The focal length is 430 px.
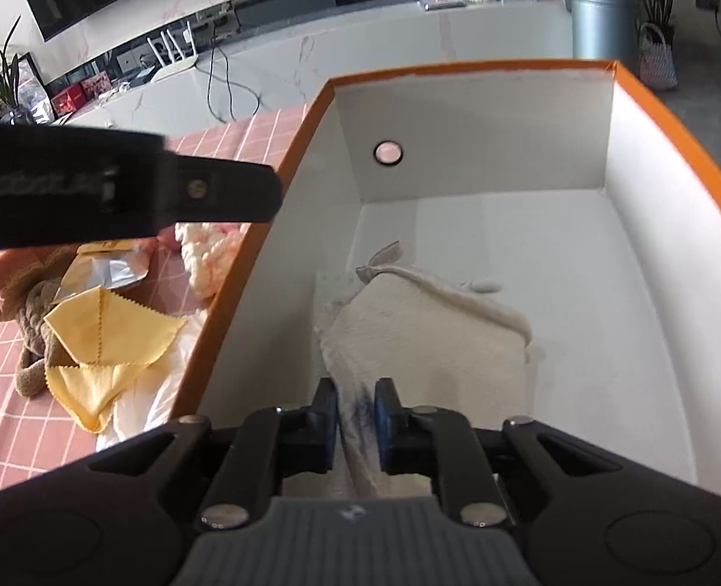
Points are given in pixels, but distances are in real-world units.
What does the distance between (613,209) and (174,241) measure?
0.37 m

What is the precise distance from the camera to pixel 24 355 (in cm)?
30.9

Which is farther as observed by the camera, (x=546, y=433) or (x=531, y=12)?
(x=531, y=12)

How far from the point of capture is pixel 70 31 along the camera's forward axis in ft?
4.62

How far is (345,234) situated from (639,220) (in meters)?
0.21

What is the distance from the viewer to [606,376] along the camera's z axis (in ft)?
0.71

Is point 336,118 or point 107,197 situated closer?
point 107,197

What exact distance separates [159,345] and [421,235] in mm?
203

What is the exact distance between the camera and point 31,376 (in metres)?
0.29

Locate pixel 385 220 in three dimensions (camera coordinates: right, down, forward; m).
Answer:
(0.020, -0.058, 0.348)

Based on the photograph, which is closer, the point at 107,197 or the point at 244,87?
the point at 107,197

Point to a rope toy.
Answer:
(36, 300)

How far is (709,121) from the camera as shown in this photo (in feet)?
3.42

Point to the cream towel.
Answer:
(420, 335)

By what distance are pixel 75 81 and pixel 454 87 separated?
2142 millimetres

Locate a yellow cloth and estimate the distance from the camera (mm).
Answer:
(110, 341), 268 mm

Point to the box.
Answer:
(715, 171)

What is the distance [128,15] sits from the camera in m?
1.41

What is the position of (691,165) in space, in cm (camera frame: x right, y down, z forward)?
(16.5, -6.2, 16.6)

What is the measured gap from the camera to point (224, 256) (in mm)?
307

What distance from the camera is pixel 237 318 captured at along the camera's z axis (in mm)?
162
